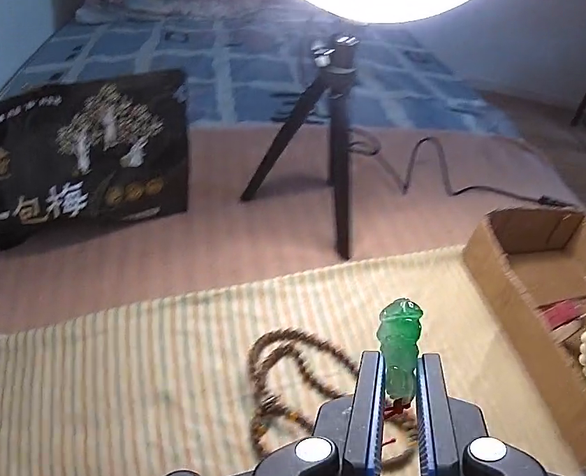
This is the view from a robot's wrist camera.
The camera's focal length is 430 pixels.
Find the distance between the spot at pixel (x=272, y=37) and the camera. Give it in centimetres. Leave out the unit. 93.8
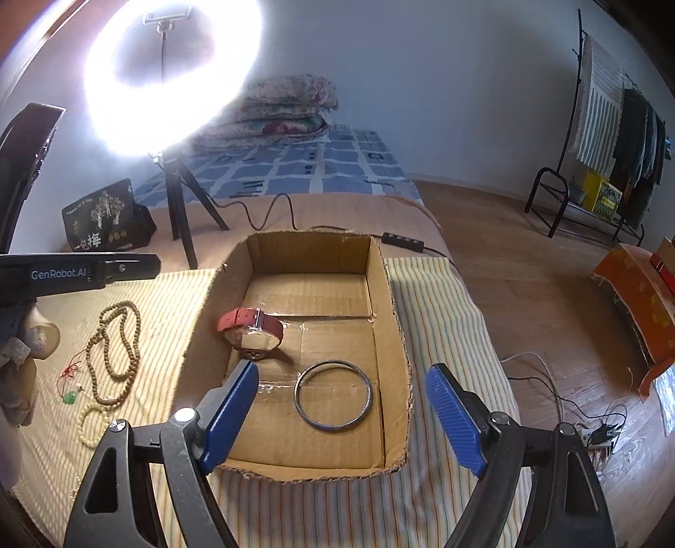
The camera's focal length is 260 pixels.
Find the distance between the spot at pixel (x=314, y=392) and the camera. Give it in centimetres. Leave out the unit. 23.1
